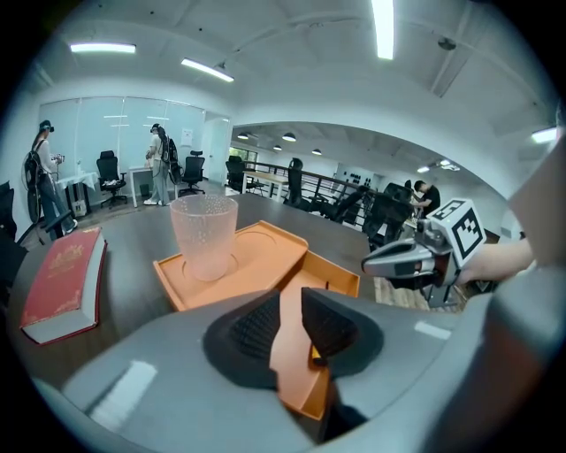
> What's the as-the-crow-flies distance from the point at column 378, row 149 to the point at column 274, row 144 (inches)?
139.9
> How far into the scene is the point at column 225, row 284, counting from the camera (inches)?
6.1
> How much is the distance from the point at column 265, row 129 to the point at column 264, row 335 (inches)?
225.4
